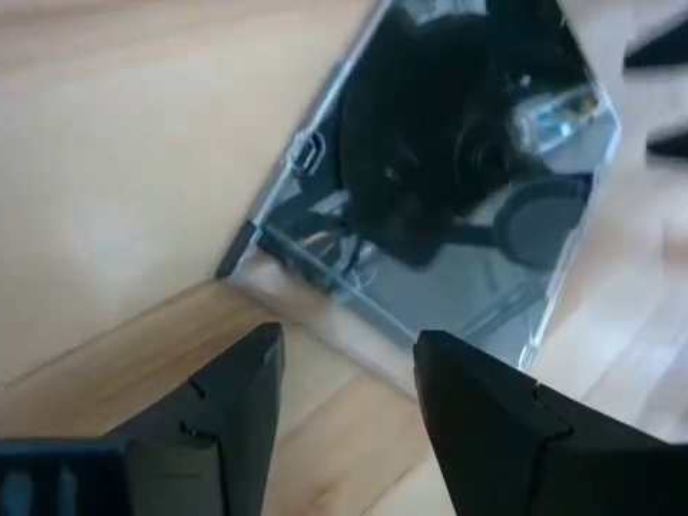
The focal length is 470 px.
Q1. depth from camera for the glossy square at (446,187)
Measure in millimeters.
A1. 134 mm

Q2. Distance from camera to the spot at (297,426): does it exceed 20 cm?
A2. No

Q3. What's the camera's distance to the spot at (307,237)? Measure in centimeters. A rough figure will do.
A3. 11 cm

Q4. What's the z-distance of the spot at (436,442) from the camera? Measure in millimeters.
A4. 93 mm

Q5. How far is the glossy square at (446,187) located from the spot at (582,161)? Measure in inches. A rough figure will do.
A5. 3 in

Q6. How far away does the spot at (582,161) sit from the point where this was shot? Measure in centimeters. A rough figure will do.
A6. 18 cm

